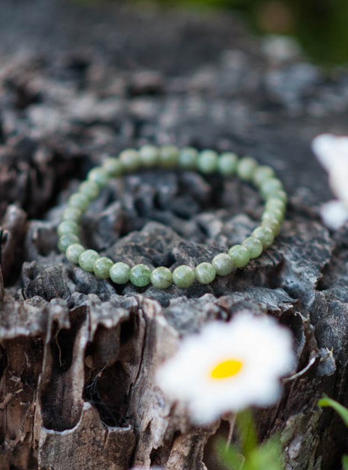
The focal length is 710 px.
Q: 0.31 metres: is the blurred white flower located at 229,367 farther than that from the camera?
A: no
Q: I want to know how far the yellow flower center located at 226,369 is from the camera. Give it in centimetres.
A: Depth: 17.4 centimetres.
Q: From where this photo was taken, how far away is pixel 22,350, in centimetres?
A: It's roughly 18.0 centimetres from the lens.
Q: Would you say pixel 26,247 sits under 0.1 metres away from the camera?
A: no
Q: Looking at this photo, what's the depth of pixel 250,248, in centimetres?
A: About 20.3 centimetres from the camera.
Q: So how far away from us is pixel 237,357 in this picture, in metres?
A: About 0.174 metres from the camera.
